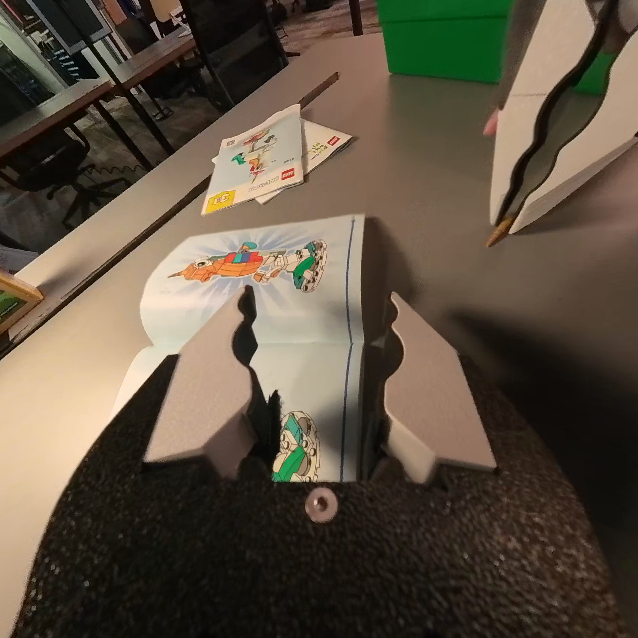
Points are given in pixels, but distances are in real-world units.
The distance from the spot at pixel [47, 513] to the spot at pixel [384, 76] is 556 mm.
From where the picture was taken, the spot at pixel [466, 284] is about 169 mm away.
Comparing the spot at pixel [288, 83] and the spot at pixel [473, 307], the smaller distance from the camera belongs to the spot at pixel [473, 307].
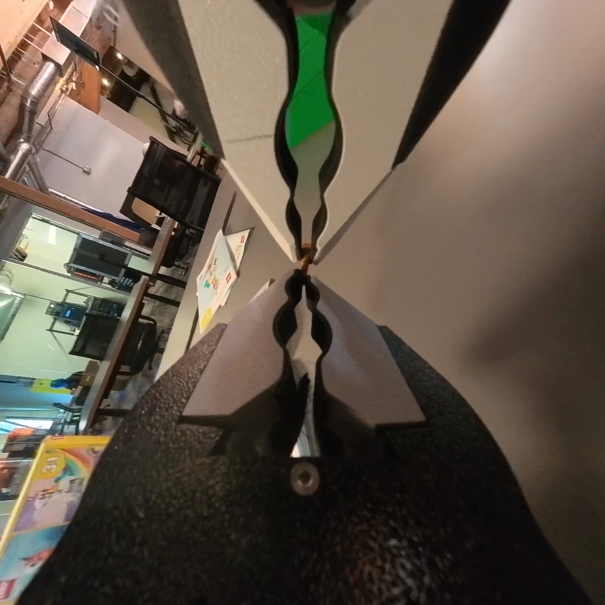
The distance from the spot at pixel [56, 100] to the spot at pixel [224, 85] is 7471 mm.
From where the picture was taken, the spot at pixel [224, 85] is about 72 mm away.
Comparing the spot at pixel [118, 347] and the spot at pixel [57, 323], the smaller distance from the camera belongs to the spot at pixel [118, 347].
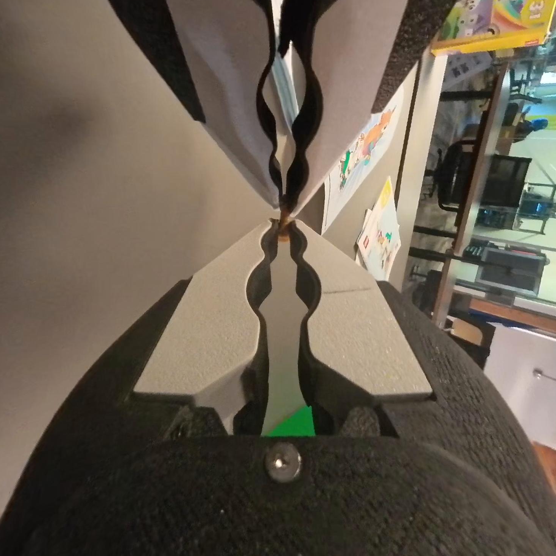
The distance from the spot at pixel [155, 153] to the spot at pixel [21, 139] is 53 mm.
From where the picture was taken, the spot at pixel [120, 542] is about 47 mm away.
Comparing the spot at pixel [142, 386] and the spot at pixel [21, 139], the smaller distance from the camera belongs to the spot at pixel [142, 386].
